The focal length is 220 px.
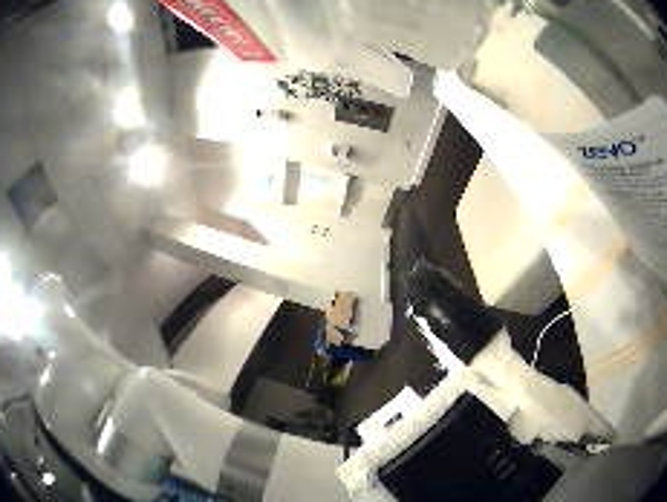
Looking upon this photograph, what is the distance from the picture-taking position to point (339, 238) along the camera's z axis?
12.734 feet

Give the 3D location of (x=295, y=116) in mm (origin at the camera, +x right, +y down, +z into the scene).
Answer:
(-522, -1877, 2744)

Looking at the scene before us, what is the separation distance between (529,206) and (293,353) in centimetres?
489.3

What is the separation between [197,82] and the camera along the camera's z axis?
8.176ft

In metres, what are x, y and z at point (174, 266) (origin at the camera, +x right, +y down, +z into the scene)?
(-3.406, 0.373, 4.088)

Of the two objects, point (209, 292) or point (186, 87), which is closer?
point (186, 87)

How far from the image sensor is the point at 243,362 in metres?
3.724

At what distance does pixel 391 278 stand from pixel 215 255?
2.710 metres

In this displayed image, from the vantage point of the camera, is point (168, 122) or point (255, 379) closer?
point (168, 122)

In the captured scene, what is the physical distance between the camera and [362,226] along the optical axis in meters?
4.064

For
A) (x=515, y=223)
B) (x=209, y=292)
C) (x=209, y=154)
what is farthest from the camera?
(x=209, y=292)

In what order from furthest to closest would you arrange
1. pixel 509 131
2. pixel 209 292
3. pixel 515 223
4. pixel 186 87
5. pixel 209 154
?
pixel 209 292 → pixel 209 154 → pixel 186 87 → pixel 515 223 → pixel 509 131

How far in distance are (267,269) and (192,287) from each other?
302.9cm

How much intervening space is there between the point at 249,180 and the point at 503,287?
401.1 cm

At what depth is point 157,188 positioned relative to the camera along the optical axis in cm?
320.0

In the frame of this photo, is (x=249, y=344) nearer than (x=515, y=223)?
No

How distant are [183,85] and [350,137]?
2928 mm

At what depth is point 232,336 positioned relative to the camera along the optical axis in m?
4.023

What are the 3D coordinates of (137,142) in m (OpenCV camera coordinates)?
(-3.119, -1.686, 2.459)

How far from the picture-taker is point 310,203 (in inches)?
153.93

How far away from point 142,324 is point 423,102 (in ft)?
19.806

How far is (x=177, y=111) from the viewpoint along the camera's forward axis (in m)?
2.822

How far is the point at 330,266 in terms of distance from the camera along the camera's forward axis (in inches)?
132.61
